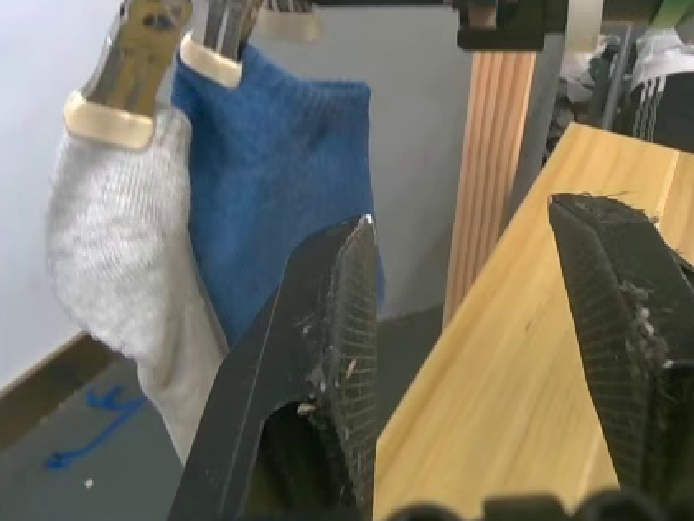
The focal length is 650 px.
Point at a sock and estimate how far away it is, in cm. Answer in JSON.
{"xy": [126, 282], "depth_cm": 15.4}
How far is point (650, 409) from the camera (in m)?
0.07
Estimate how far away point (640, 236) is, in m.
0.08
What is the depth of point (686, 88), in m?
0.88
